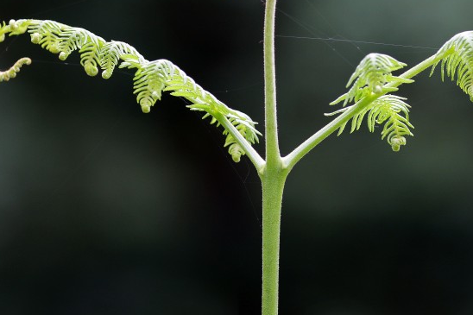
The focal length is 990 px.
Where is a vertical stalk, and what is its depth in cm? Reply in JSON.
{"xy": [269, 77], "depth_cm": 27.9}
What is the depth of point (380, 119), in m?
0.293
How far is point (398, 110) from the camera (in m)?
0.292
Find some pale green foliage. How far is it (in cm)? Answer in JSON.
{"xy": [457, 66], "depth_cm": 28.5}
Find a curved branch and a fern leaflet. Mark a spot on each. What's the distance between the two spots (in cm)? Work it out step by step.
Curved branch: pixel (125, 58), depth ≈ 27.9 cm
Fern leaflet: pixel (385, 116), depth ≈ 29.3 cm
Offset across the image ≈ 7.6 cm
Depth offset = 29.3 − 27.9 = 1.4 cm
Distance = √(offset across the image² + depth offset²) = √(7.6² + 1.4²) = 7.7 cm
